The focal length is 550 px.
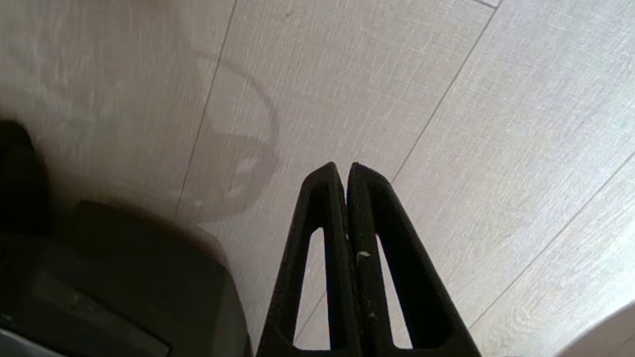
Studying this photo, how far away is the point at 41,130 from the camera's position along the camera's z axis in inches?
21.08

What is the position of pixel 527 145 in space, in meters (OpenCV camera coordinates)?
(0.199, -0.030, 0.534)

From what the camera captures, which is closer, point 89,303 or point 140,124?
point 89,303

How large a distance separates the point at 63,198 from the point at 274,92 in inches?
10.48

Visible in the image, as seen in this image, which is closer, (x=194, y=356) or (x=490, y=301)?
(x=194, y=356)

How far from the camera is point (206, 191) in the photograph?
0.579 meters

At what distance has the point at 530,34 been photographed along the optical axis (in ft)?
1.530

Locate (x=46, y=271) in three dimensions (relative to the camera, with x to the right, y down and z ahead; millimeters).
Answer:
(-189, 65, 379)

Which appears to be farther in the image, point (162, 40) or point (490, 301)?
point (490, 301)

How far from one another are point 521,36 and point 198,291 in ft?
1.203

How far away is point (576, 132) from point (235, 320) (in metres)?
0.399

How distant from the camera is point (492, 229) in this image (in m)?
0.601

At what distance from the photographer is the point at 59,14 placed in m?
0.465

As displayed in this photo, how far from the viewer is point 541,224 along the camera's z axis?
0.596 m

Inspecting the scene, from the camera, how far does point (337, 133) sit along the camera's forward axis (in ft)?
1.742

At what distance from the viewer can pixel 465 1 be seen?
451mm

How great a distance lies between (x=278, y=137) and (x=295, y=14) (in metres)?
0.122

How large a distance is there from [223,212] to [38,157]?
195 mm

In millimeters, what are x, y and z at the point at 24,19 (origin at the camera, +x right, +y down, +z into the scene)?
(-249, -135, 468)

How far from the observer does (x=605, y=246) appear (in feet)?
2.011

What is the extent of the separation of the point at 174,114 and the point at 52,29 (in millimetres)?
125
